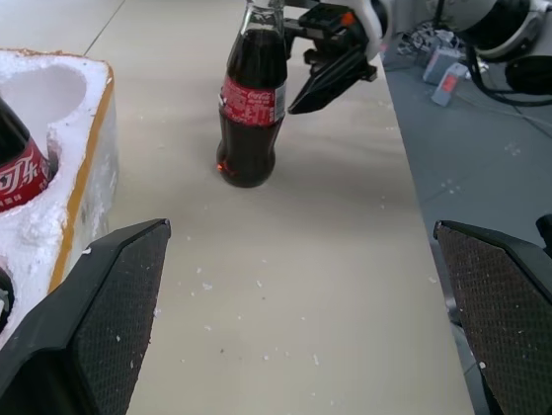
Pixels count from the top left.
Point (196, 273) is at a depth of 0.295 m.
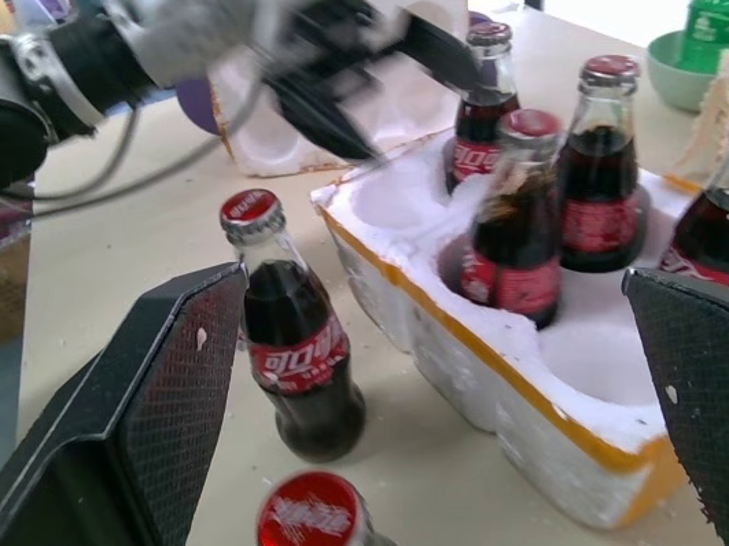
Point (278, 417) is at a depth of 0.336 m.
